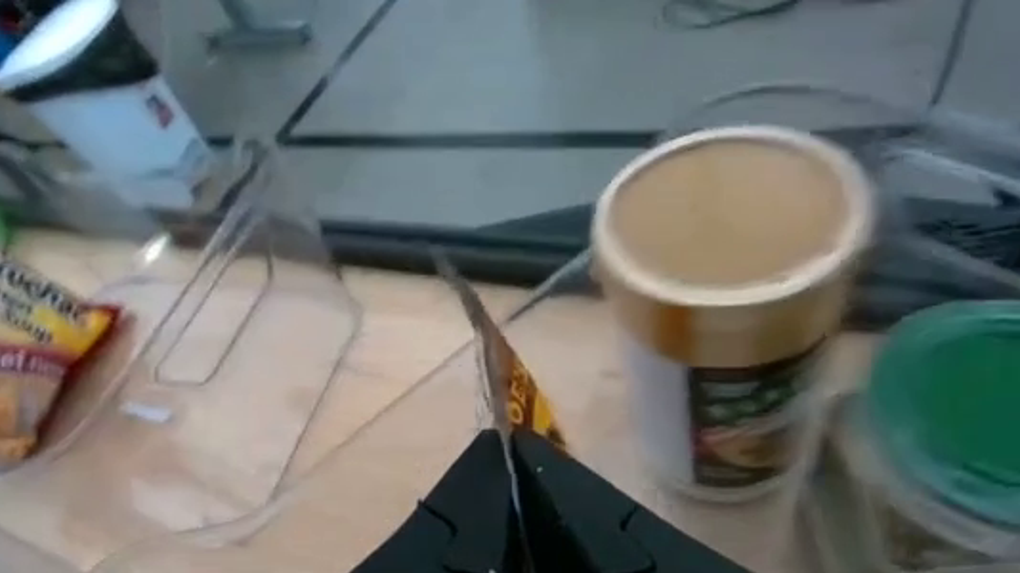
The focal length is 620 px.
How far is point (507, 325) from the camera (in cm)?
29.5
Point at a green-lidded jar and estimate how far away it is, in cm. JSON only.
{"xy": [963, 409], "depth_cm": 10.3}
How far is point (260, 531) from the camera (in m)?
0.274
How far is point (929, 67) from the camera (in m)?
1.420
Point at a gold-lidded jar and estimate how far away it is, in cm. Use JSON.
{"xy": [734, 308], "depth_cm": 13.0}
